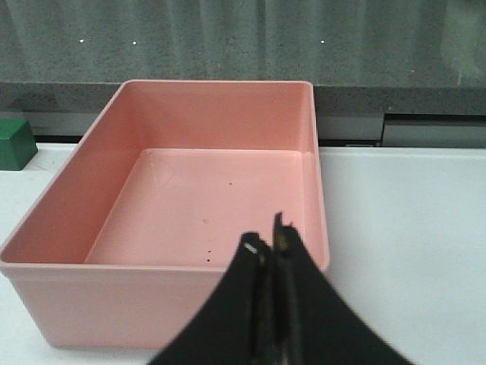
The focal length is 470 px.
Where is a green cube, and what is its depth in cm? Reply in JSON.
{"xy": [6, 146], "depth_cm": 58.7}
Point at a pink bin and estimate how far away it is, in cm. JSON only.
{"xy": [185, 165], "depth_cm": 60.5}
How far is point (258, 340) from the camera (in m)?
0.07
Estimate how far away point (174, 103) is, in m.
0.60
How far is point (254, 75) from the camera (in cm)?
63.1
